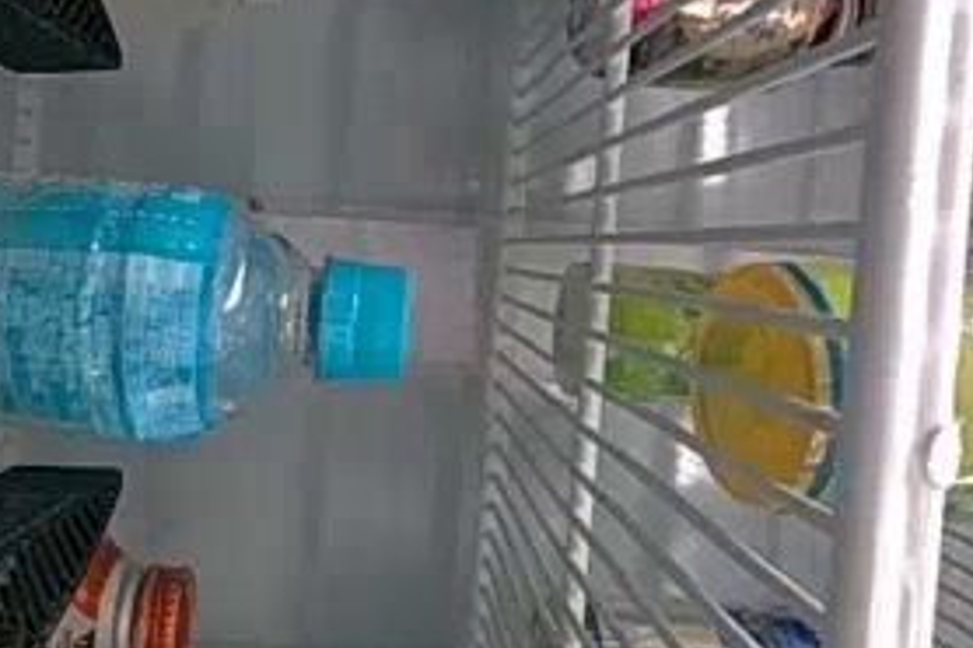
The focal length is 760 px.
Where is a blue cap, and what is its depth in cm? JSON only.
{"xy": [362, 324], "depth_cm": 18.5}
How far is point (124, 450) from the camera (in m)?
0.464
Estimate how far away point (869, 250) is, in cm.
11.7
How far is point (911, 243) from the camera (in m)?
0.113
